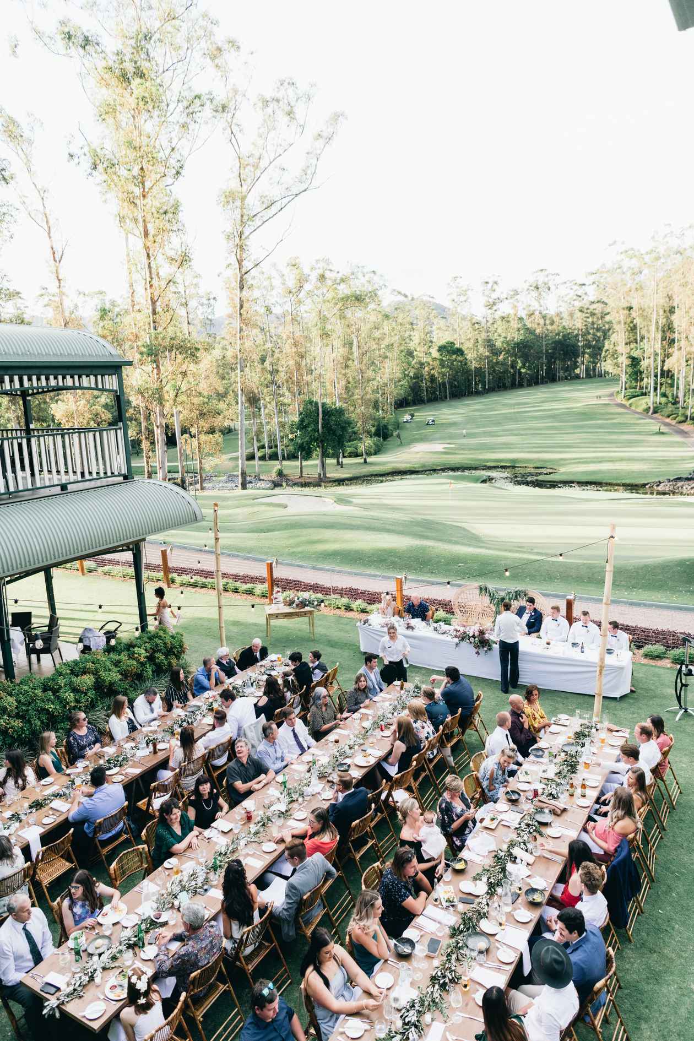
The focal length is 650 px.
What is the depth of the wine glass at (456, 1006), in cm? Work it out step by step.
Endpoints: (455, 985), (455, 1023)
True span ≈ 30.8 cm
Apparent span = 1023 − 985 = 38 px
Depth = focal length × true span / apparent span = 650 × 30.8 / 38 = 526.8 cm
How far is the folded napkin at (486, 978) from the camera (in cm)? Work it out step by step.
Endpoints: (469, 973), (506, 982)
True span ≈ 32.2 cm
Apparent span = √((506 − 469)² + (982 − 973)²) = 38 px
Depth = focal length × true span / apparent span = 650 × 32.2 / 38 = 550.8 cm
